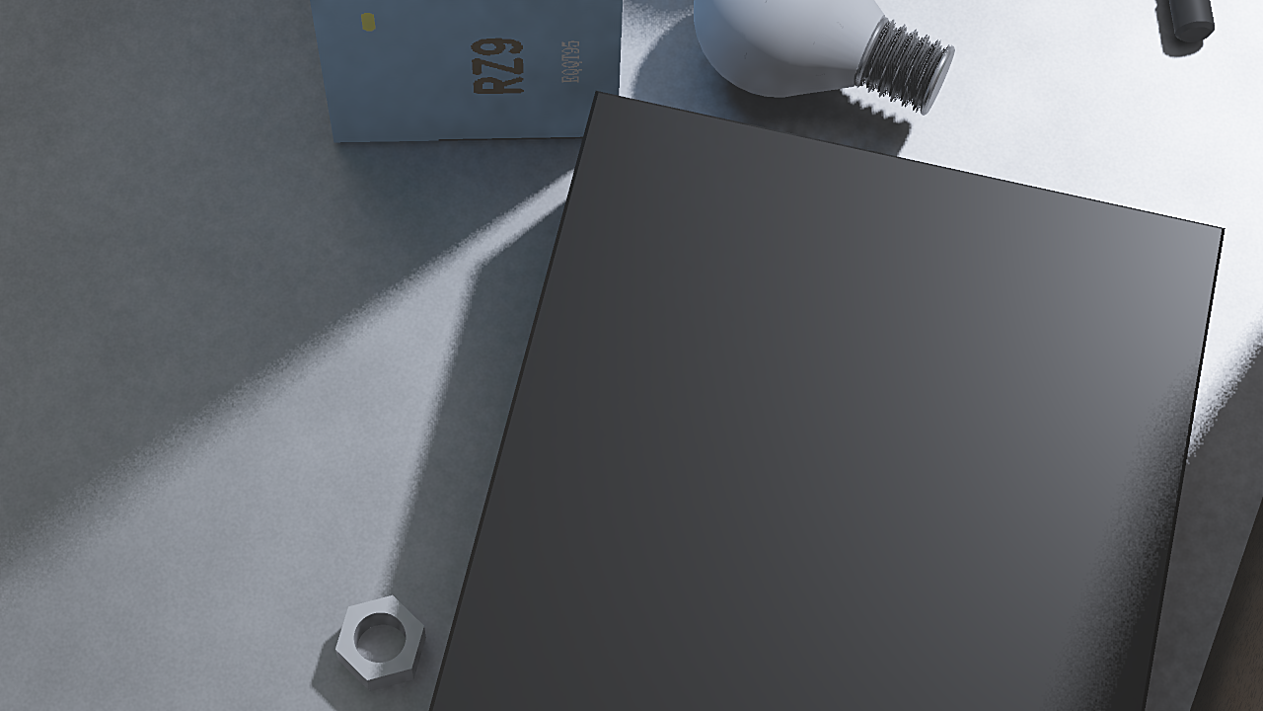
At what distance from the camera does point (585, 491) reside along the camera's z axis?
539 millimetres

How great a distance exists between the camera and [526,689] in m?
0.524

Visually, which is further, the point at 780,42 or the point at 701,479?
the point at 780,42

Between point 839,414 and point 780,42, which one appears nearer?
point 839,414

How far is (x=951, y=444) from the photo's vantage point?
54.5cm

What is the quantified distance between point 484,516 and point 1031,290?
119 mm

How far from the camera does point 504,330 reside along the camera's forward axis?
598 mm

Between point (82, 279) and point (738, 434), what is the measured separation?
154 millimetres

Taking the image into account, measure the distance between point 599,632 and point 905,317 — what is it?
0.294ft

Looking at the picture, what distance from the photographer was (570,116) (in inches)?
23.83

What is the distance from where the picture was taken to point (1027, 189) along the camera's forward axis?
1.858 feet

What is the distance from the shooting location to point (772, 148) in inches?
22.39

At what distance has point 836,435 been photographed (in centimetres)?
54.5

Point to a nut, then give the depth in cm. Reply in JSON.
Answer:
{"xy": [373, 617], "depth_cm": 56.7}

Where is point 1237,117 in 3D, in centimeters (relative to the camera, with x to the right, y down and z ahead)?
(13.6, -5.3, 62.2)

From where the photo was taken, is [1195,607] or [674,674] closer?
[674,674]

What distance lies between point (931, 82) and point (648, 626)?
0.142 metres

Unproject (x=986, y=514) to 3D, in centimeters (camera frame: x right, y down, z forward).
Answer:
(6.9, 3.1, 53.9)
